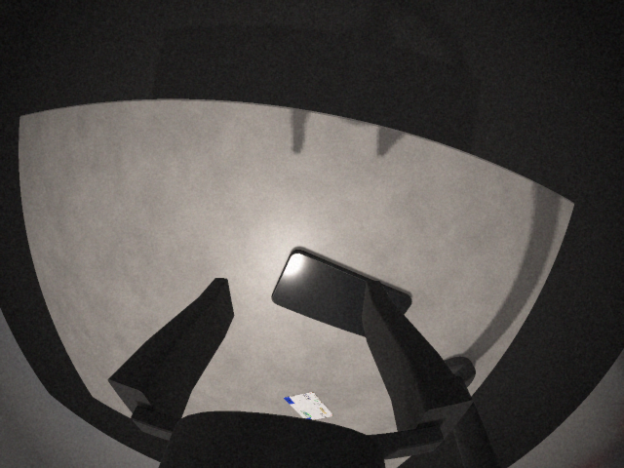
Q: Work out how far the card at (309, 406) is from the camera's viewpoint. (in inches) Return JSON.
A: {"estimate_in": 14.4}
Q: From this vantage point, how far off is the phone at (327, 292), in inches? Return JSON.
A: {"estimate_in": 10.9}
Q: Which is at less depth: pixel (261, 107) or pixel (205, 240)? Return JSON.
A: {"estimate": "pixel (261, 107)"}
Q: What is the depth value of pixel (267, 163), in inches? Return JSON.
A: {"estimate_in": 9.5}
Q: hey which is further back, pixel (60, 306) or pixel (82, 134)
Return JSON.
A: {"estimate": "pixel (60, 306)"}
